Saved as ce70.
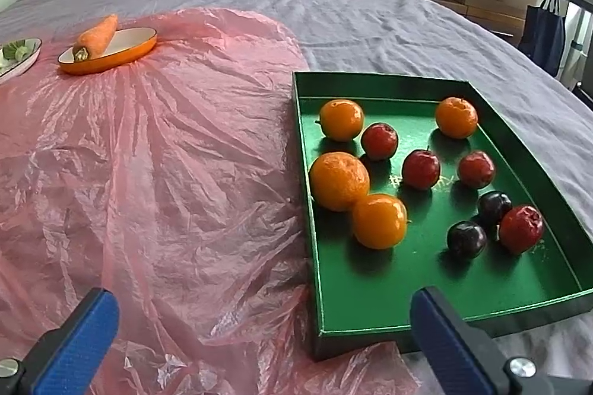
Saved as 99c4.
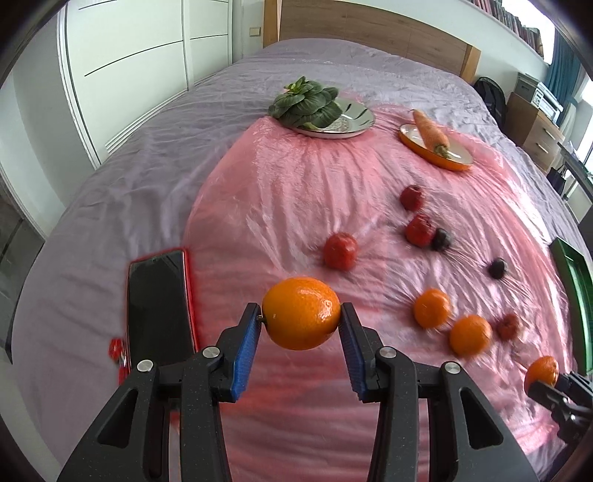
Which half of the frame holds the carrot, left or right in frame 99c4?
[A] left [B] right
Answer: B
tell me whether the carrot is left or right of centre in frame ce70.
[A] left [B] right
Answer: A
